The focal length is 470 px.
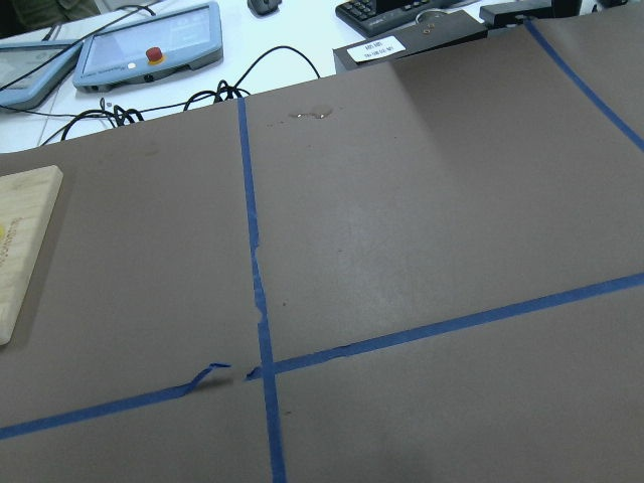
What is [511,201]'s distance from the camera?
1.461ft

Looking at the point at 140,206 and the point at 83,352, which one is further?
the point at 140,206

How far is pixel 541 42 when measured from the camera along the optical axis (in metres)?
0.605

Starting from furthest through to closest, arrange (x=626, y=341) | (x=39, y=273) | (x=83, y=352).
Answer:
(x=39, y=273) > (x=83, y=352) > (x=626, y=341)

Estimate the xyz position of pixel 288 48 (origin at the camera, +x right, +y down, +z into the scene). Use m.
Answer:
(-0.067, -0.369, 0.897)

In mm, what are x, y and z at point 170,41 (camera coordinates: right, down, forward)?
(-305, -396, 929)

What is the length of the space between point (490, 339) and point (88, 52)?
97.3 cm

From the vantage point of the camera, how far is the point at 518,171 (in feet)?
1.538

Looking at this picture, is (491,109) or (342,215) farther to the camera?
(491,109)

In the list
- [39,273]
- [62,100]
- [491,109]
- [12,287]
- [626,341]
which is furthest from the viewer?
[62,100]

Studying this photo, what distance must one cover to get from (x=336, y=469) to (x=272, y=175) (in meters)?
0.314

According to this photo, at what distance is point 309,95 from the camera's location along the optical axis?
60.9 cm

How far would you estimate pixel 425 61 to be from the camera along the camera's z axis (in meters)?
0.620

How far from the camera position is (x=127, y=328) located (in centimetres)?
41.9

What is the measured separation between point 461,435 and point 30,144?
2.800 feet

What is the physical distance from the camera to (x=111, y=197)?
1.767 ft

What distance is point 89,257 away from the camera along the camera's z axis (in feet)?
1.585

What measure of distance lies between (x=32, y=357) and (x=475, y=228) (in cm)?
41.7

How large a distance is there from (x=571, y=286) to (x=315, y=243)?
224mm

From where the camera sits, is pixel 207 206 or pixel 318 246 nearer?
pixel 318 246

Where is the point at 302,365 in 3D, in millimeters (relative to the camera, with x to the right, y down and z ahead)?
(-17, 100, 371)

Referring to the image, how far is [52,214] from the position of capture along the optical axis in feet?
1.750

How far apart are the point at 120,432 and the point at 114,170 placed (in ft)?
1.086
